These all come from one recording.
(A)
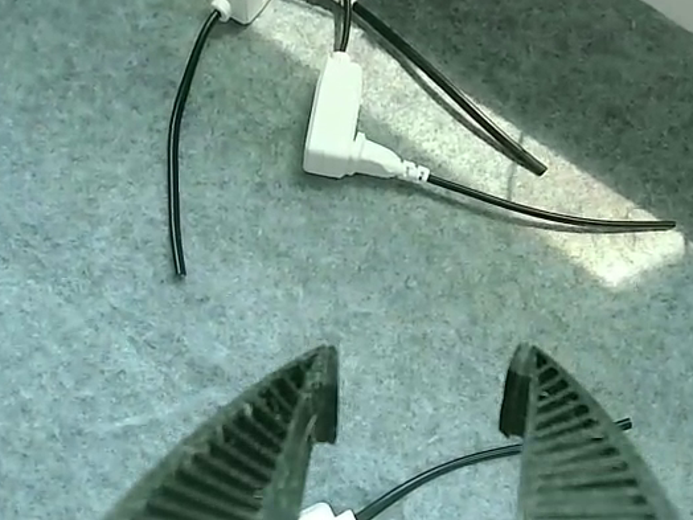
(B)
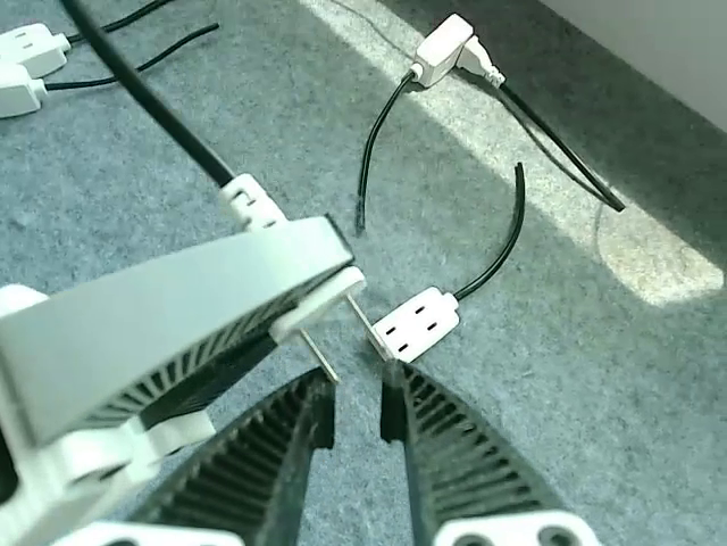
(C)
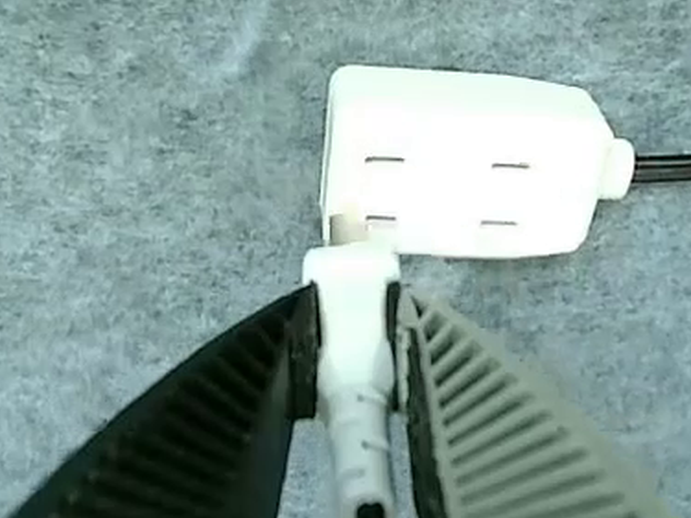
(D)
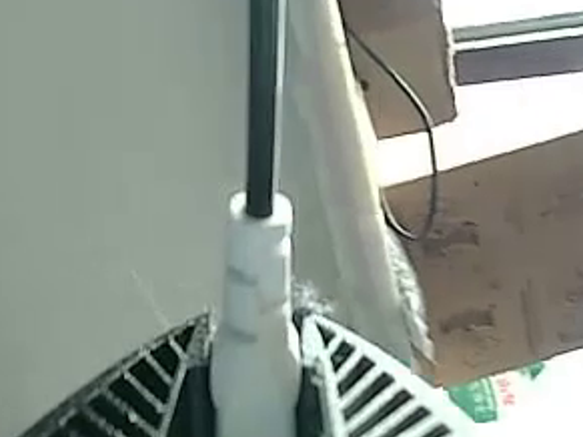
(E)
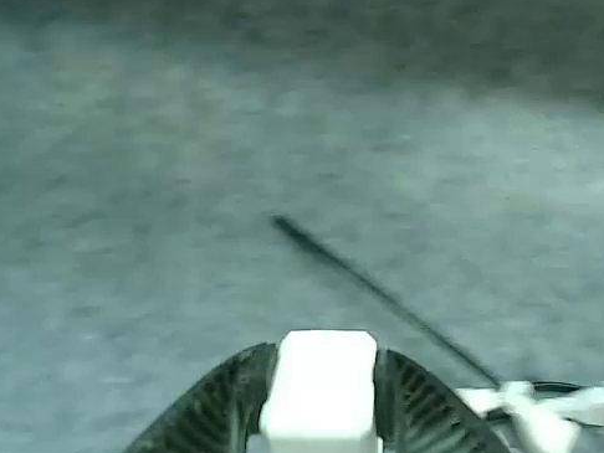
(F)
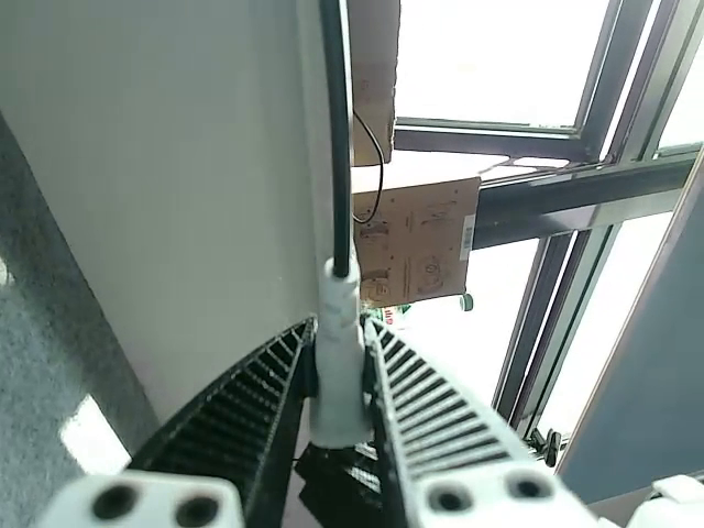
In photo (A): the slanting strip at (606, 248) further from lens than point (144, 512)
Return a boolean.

True

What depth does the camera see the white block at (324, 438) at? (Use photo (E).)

~0.110 meters

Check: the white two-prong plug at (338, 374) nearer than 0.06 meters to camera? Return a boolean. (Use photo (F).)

False

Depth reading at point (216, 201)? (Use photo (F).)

~0.487 meters

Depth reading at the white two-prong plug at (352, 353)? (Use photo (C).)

~0.132 meters

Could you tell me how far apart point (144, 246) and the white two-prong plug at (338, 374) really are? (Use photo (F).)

~0.433 meters

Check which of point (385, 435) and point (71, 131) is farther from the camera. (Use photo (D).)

Point (71, 131)

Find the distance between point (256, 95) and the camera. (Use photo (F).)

~0.424 meters

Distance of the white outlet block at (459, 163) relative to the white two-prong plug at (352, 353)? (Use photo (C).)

~0.038 meters

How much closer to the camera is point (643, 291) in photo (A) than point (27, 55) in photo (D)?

0.145 meters

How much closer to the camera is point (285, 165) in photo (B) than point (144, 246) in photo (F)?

0.148 meters

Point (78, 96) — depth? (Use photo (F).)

~0.395 meters

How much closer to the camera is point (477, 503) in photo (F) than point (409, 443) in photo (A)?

0.194 meters

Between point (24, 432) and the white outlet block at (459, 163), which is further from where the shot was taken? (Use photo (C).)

Point (24, 432)

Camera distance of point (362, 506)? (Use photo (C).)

~0.116 meters

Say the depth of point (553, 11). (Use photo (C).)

~0.144 meters

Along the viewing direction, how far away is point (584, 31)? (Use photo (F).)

~0.759 meters

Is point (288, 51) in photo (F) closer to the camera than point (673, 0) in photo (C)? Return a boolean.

False

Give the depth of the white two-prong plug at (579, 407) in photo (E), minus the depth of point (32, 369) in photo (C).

0.063 meters

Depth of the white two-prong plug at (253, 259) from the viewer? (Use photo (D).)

~0.115 meters

